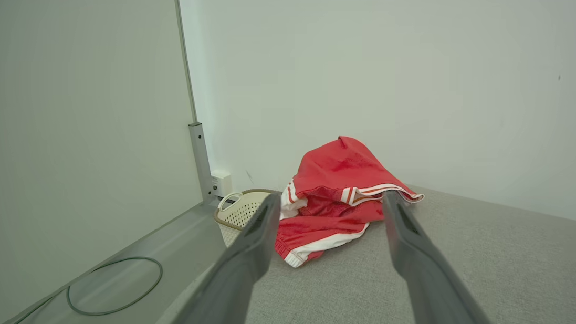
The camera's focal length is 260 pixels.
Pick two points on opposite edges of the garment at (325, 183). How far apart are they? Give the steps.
Real size ≈ 13.9 cm
Opposite edges: (307, 153), (358, 237)
Apparent size = sqrt((358 - 307)^2 + (237 - 153)^2) = 98 px
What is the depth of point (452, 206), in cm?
42.2
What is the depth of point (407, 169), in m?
0.670
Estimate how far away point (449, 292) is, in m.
0.062
